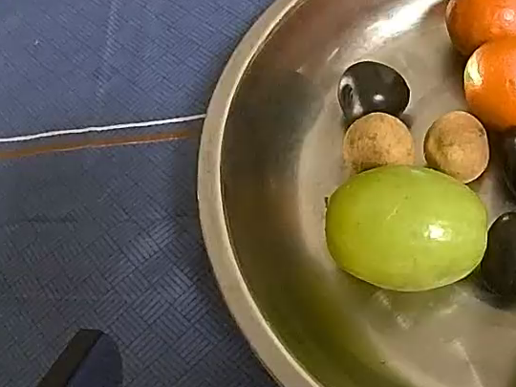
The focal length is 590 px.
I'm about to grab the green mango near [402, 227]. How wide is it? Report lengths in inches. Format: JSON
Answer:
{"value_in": 1.9}
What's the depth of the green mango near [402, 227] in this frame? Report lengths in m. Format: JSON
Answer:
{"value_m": 0.169}
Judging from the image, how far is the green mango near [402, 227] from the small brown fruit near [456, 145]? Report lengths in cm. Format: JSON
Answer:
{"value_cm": 4.5}
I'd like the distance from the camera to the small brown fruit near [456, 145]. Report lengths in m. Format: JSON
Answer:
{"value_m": 0.198}
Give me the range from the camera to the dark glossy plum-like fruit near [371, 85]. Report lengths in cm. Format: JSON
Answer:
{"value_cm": 21.6}
